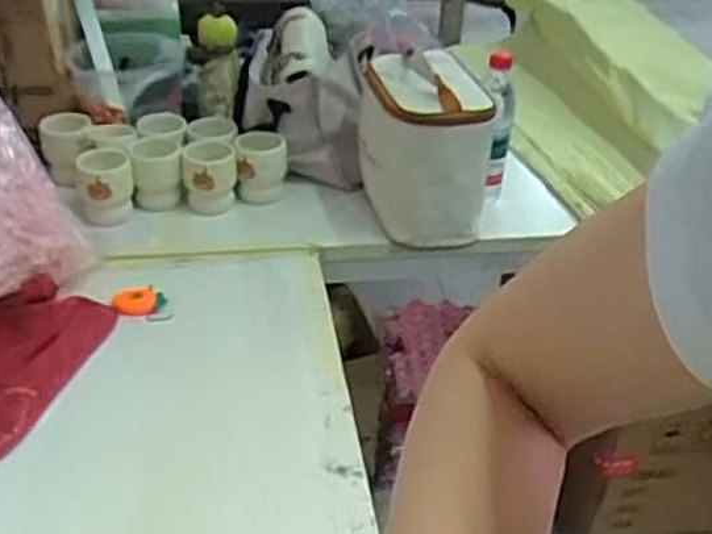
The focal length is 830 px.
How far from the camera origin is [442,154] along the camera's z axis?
1046 millimetres

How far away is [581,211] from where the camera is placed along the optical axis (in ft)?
4.126

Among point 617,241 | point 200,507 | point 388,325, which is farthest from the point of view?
point 388,325

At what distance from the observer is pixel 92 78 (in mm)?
1275

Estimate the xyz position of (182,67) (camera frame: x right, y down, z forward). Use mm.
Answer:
(-266, -305, 1256)

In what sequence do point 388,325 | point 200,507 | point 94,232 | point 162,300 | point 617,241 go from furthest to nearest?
1. point 388,325
2. point 94,232
3. point 162,300
4. point 200,507
5. point 617,241

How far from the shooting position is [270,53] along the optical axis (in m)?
1.197

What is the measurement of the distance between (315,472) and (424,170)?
17.95 inches

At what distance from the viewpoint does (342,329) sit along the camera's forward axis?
5.290 feet

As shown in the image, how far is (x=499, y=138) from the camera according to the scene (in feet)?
3.768

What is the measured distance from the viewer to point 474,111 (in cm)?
102.5

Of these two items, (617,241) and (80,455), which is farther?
(80,455)

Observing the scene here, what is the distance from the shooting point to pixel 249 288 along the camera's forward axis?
103.5cm

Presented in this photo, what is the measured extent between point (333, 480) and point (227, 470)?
102 mm

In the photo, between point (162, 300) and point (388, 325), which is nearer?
point (162, 300)

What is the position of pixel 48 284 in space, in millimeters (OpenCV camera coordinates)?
(-352, 20, 933)

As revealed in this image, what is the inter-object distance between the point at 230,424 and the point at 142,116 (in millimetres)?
579

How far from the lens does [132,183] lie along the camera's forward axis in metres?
1.150

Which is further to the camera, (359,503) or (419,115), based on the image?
(419,115)

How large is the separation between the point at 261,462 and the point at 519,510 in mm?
488

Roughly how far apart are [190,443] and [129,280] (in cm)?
29.7

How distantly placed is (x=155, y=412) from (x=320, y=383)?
0.181 meters

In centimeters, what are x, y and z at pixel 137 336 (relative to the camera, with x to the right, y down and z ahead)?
(-24.9, 7.9, 93.3)
